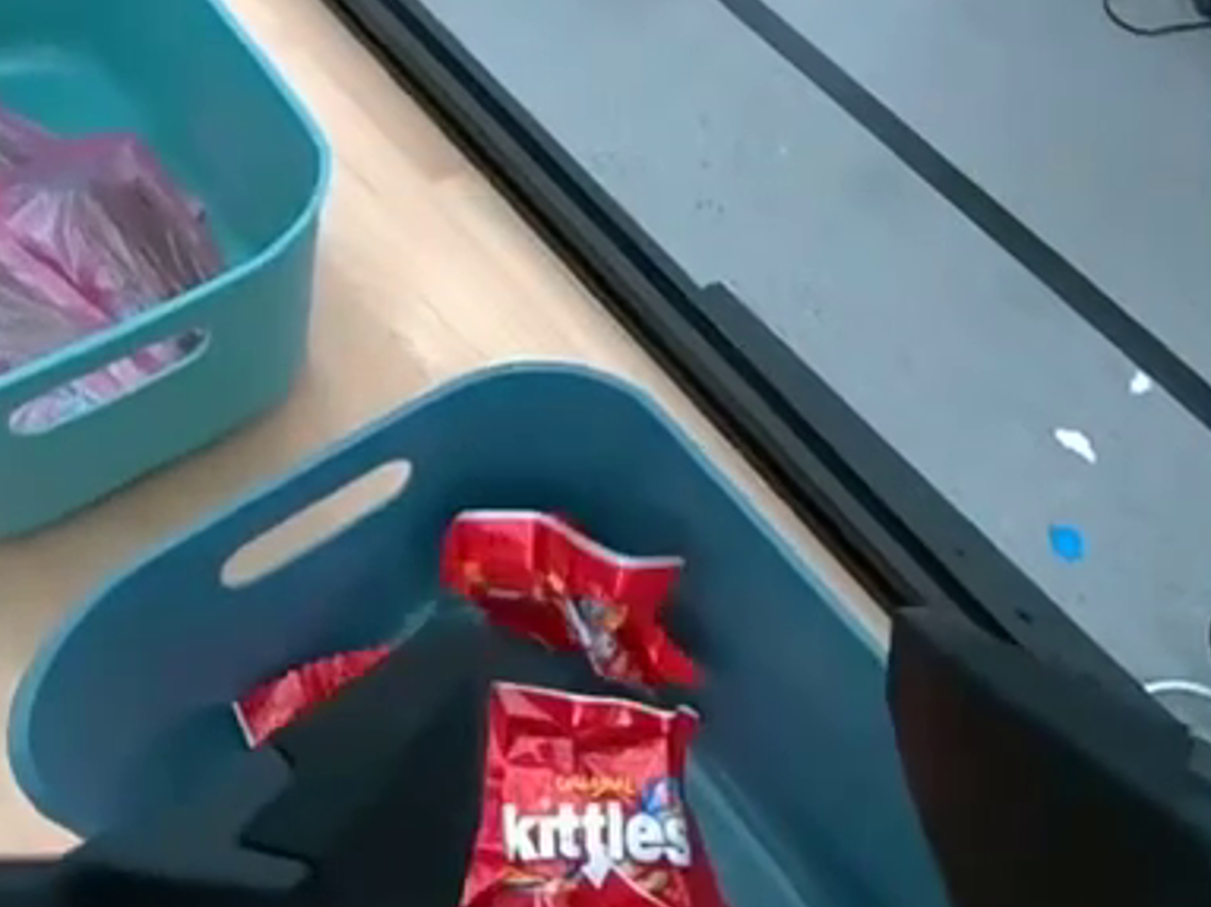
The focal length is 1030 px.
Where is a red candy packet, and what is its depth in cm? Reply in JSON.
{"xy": [573, 592], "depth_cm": 25.1}
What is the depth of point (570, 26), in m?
1.750
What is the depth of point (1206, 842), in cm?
6.1
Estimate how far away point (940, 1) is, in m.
1.923
